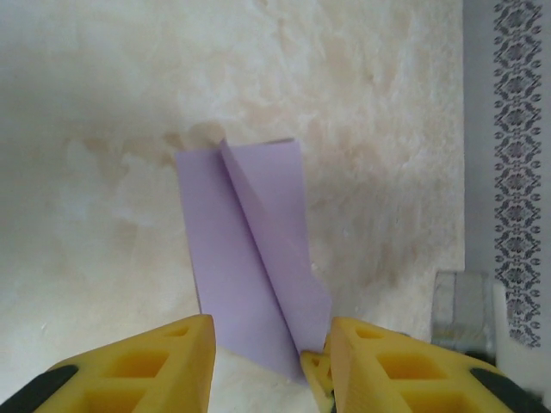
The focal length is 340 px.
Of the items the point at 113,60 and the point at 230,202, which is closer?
the point at 113,60

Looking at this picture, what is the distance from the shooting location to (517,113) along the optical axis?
62.1 cm

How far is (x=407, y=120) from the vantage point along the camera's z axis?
0.398 metres

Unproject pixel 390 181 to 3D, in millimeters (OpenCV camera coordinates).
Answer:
(129, -30, 362)

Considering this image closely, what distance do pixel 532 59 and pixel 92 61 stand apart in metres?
0.749

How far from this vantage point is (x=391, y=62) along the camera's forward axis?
0.361m

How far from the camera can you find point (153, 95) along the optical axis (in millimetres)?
156

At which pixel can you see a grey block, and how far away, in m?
[465,310], 0.148 m

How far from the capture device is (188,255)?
6.75 inches

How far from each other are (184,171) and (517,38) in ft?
2.400

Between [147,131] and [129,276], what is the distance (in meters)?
0.066

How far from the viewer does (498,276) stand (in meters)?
0.654

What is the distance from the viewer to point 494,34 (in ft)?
2.090

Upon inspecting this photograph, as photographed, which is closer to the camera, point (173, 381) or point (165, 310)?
point (173, 381)

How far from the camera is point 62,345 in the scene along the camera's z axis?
12.9 cm

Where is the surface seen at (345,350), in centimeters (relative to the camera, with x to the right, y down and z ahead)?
(1.8, 3.3, 7.8)

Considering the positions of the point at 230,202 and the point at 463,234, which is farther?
the point at 463,234

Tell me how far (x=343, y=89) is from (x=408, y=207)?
18.6cm
